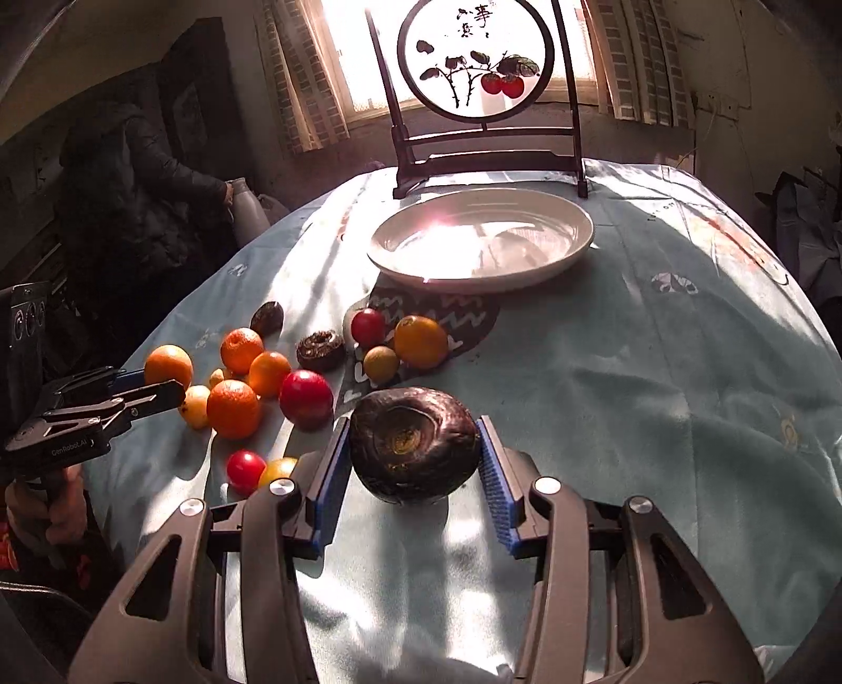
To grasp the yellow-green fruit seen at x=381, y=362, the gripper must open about twenty-five millimetres.
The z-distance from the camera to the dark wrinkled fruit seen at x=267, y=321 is three hundred eighteen millimetres.
